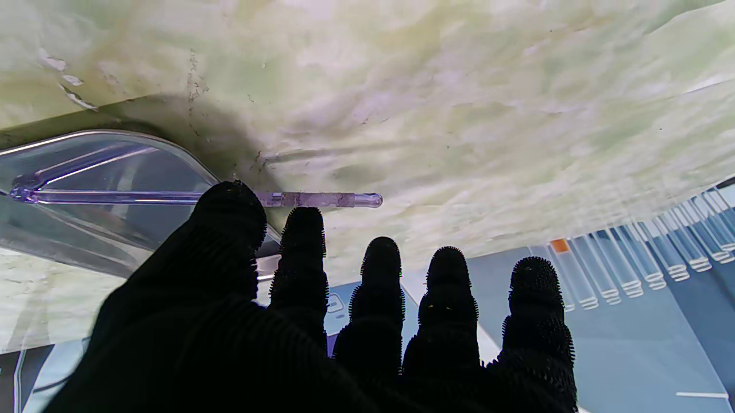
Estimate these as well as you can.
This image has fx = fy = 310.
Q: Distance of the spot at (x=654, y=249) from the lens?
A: 51.9 cm
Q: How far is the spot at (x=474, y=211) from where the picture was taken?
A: 26.9 cm
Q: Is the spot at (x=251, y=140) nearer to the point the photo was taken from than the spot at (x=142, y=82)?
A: no
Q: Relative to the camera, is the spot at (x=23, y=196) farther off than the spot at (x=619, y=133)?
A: no
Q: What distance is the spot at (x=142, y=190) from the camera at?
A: 13.8 cm
